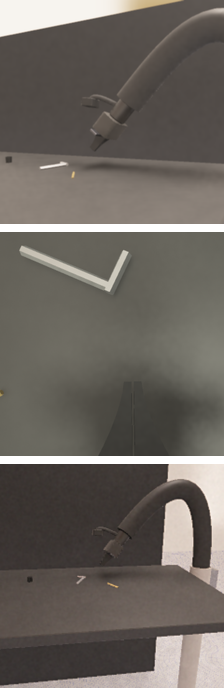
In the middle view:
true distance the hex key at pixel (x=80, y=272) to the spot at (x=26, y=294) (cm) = 5.0
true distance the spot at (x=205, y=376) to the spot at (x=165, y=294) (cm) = 6.5
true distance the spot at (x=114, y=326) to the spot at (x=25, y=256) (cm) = 9.1
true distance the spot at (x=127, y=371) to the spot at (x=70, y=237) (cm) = 11.6
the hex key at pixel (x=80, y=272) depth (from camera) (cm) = 16.9
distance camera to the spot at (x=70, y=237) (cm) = 18.3
